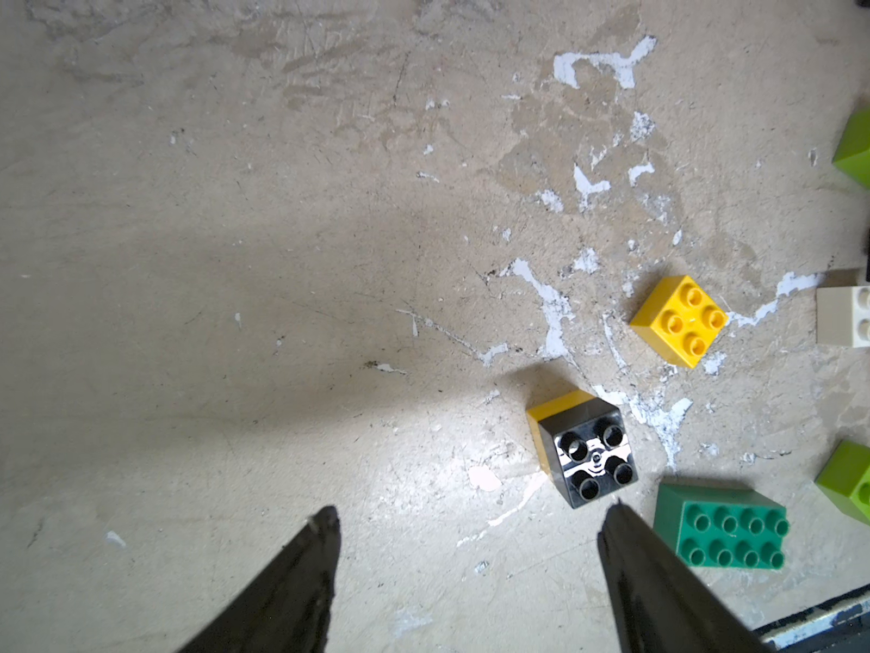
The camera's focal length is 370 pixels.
### Which side edge, right or left, could the white square reach with the shorter sideways trip?
A) right
B) left
A) right

### If the gripper is at the image centre, which way, left or right, must it move in the image to get away from the white square?
A) left
B) right
A) left

### Which side edge of the frame is the square yellow plastic brick near (677, 322) closest to: left or right?
A) right
B) left
A) right

